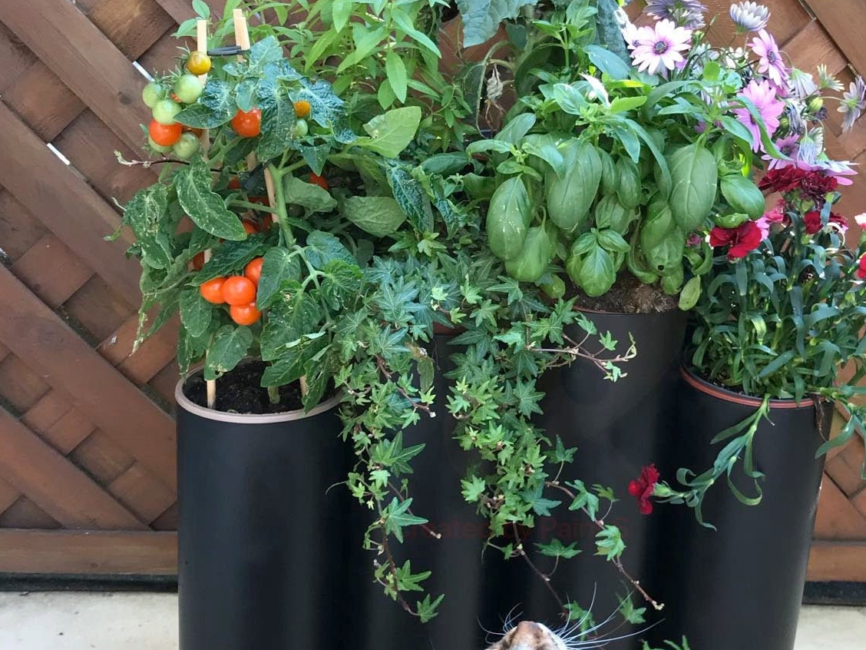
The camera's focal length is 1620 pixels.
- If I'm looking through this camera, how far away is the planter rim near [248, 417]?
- Maybe 1.223 m.
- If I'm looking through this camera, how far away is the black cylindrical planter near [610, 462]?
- Maybe 1.266 m.
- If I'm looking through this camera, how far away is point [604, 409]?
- Maybe 1.241 m.
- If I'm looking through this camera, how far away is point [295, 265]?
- Maybe 1.178 m.
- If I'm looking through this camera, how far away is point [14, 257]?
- Maybe 1.625 m.
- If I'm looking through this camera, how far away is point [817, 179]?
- Maybe 1.234 m.
